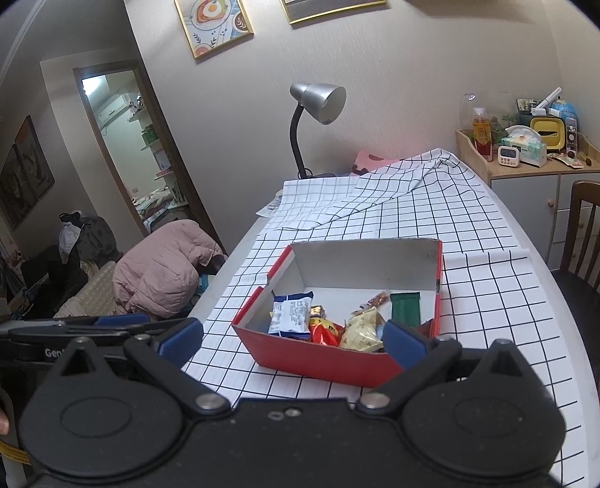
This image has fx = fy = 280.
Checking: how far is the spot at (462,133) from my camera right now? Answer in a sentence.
The camera is 83.9 centimetres from the spot at (462,133).
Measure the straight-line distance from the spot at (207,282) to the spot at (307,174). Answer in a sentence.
That's roughly 65.8 centimetres.
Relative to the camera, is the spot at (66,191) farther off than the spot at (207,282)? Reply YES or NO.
YES
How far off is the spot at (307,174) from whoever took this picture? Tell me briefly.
Roughly 111.8 centimetres.
